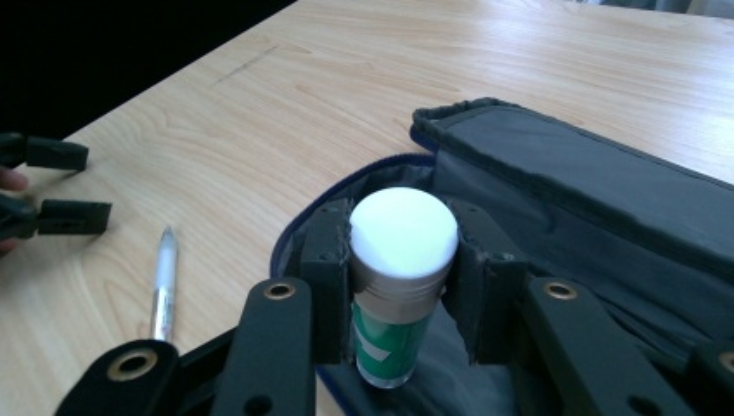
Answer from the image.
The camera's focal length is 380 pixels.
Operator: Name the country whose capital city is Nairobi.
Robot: Kenya
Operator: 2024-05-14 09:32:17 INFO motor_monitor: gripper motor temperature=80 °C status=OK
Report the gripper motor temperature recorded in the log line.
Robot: 80 °C
Operator: From the camera's point of view, is the point at (x=184, y=255) or the point at (x=433, y=42) farther away?
Robot: The point at (x=433, y=42)
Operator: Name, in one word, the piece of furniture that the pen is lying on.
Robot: Table
Operator: Is the point at (x=196, y=208) farther from the camera than the point at (x=383, y=338)? Write 1 for yes and 0 for no.
Robot: 1
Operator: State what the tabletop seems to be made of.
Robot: The tabletop seems to be made of light-coloured wood or a wood-look laminate.
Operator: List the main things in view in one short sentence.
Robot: In view are a white-capped green tube, an open dark pouch, a pen, black gripper jaws and a table.
Operator: How far away does the open dark pouch @ (x=606, y=200) sit from the point where this was shot, in cm?
Robot: 16.3 cm
